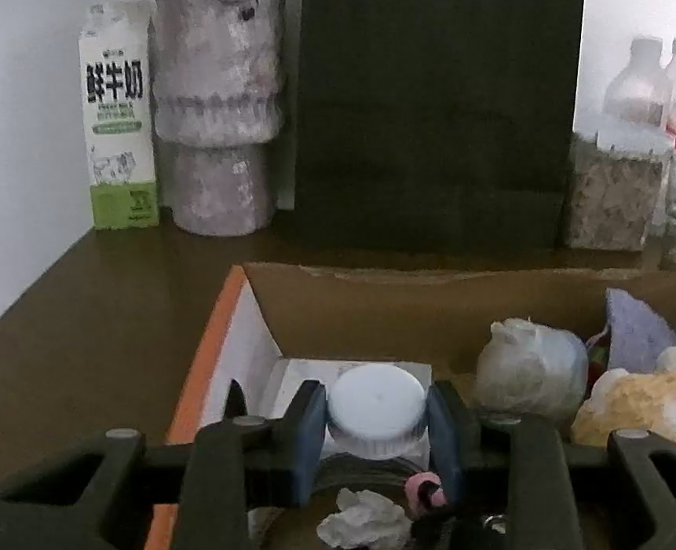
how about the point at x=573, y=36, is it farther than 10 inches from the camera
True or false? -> true
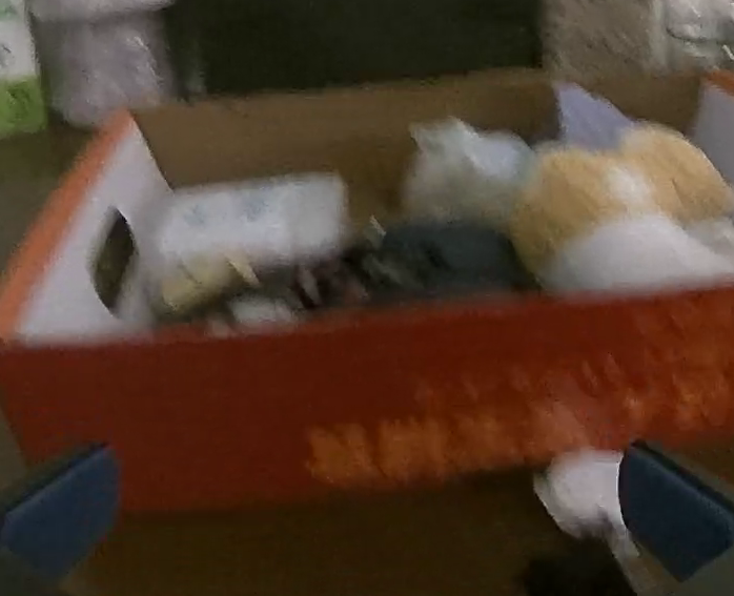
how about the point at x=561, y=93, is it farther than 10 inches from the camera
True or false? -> true
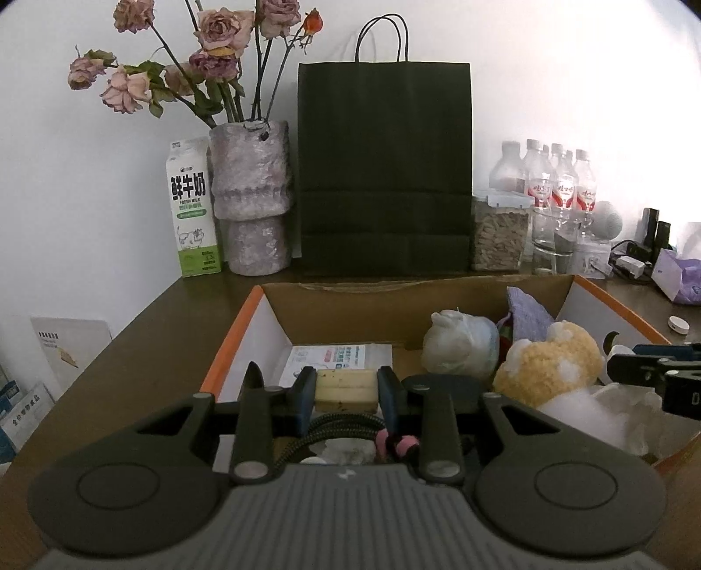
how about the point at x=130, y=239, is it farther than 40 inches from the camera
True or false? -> false
